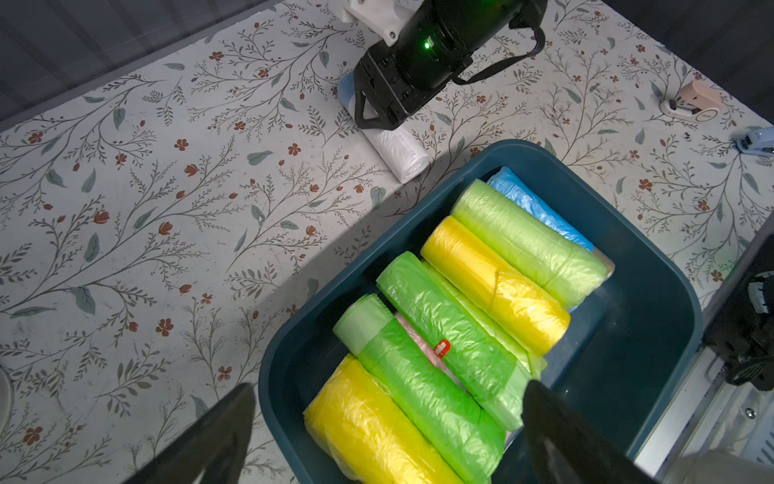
How much do the fingers need to go left or right to get in line with the bright green roll seen at [560, 266]? Answer: right by 5.8 inches
How much reach is still needed along the approach axis to get level with the bright green roll seen at [560, 266]? Answer: 5.2 inches
